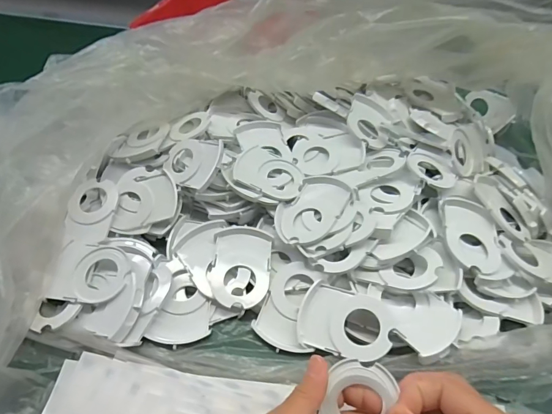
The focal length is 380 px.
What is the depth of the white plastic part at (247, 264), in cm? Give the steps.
Endpoints: (243, 226), (244, 309)
Real span ≈ 7.9 cm
Span in the image = sqrt((244 - 243)^2 + (309 - 226)^2) = 83 px
Distance = focal length * real span / span in the image = 380 * 7.9 / 83 = 36.2 cm
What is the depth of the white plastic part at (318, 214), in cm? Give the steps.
Endpoints: (283, 240), (343, 182)
Real span ≈ 8.3 cm
Span in the image = sqrt((343 - 283)^2 + (240 - 182)^2) = 83 px
Distance = focal length * real span / span in the image = 380 * 8.3 / 83 = 38.0 cm
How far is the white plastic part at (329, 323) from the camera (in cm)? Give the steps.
Endpoints: (297, 315), (391, 343)
Real span ≈ 8.4 cm
Span in the image = sqrt((391 - 297)^2 + (343 - 315)^2) = 98 px
Distance = focal length * real span / span in the image = 380 * 8.4 / 98 = 32.6 cm
